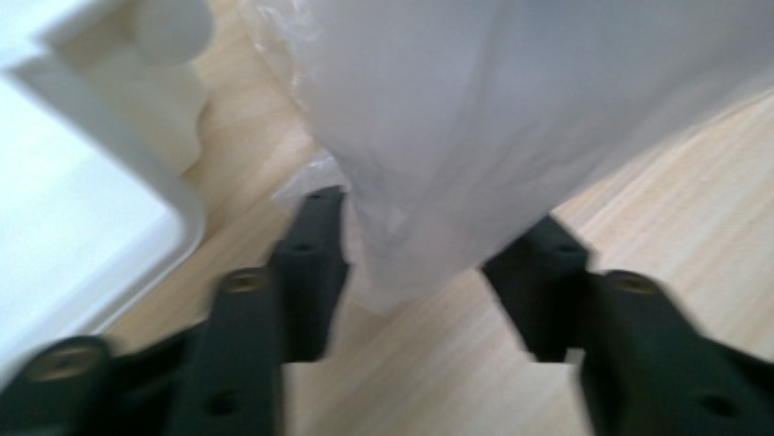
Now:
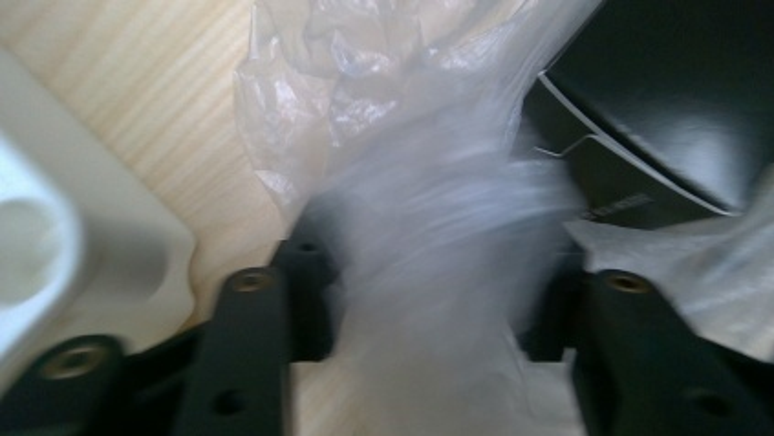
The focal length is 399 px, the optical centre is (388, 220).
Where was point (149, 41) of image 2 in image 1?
out of view
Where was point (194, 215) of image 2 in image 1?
[207, 77]
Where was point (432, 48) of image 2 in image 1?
out of view
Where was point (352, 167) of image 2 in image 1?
[367, 42]
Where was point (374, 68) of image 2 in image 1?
out of view
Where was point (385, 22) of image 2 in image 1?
out of view
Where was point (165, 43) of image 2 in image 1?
out of view
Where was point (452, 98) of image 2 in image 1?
out of view
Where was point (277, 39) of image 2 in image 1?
out of view
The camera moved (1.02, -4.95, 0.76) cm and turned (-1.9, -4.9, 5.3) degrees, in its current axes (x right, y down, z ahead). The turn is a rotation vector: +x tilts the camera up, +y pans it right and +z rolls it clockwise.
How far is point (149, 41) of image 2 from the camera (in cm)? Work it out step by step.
In image 1: out of view, so can't triangulate
Depth ≈ 15.2 cm
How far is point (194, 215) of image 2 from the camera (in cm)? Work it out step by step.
In image 1: (207, 77)
Lens distortion: small
With the camera's turn undone = (207, 77) rotated by (1.9, 4.9, -5.3) degrees = (232, 83)
Disparity in y = 83 − 215 = -132 px
Pixels from centre = 83 − 220 = -137 px
Depth = (focal length × move down − pixels from centre × move ahead) / disparity = (399 × (-4.95) − (-137) × 0.76) / (-132) = (-1975.05 − (-104.12)) / (-132) = -1870.93 / (-132) = 14.2 cm
